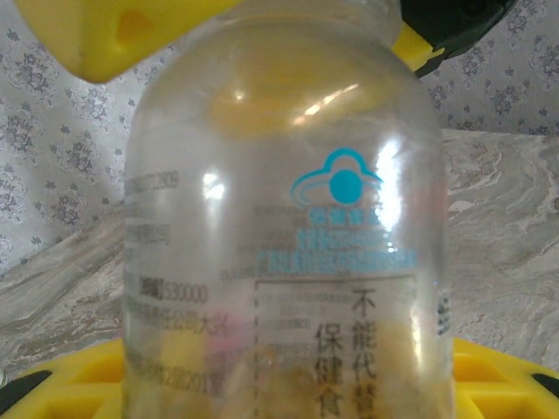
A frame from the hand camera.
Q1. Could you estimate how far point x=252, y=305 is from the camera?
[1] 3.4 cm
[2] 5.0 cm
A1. 2

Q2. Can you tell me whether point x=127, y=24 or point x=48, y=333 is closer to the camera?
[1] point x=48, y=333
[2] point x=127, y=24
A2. 2

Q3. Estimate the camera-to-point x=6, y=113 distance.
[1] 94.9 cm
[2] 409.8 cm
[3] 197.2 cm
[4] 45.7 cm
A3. 4

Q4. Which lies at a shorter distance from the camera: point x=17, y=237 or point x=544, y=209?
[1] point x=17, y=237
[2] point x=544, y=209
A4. 2

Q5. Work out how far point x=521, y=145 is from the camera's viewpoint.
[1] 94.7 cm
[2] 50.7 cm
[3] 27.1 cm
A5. 2

